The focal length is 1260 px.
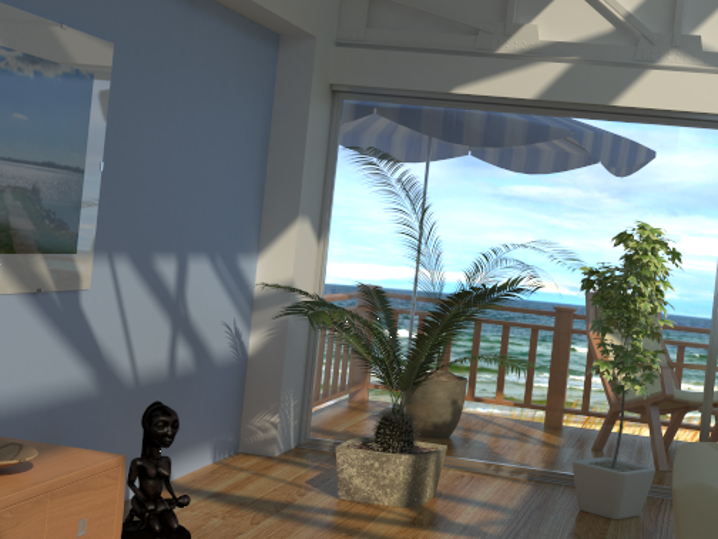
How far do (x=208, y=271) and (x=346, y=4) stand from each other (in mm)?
1808

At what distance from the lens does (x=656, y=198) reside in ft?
21.5

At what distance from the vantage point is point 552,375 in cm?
670

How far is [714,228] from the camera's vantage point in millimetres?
6472

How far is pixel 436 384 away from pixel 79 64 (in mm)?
3006

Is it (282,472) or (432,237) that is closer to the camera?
(282,472)

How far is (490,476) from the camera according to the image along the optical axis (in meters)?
6.65

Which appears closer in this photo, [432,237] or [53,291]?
[53,291]

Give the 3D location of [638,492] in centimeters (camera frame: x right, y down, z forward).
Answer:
(133, 106, 595)

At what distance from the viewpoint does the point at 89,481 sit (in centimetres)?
385

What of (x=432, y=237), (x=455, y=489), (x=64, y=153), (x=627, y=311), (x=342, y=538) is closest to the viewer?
(x=64, y=153)

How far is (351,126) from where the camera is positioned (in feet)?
22.9

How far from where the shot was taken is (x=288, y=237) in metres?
6.63

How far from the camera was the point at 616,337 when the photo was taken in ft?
21.7

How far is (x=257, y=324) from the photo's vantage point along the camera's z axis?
6680 mm

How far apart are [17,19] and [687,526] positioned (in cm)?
263

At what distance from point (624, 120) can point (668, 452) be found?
1.76 metres

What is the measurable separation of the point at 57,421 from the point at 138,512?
457 mm

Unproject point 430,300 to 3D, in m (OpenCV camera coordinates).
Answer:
(0.39, 0.17, 6.87)

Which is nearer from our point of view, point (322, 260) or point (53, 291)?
point (53, 291)

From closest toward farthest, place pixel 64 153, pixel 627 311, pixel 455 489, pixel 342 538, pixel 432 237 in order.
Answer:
1. pixel 64 153
2. pixel 342 538
3. pixel 627 311
4. pixel 455 489
5. pixel 432 237

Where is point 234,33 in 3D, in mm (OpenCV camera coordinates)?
(-590, -1120, 6016)

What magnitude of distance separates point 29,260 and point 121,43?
3.28 feet
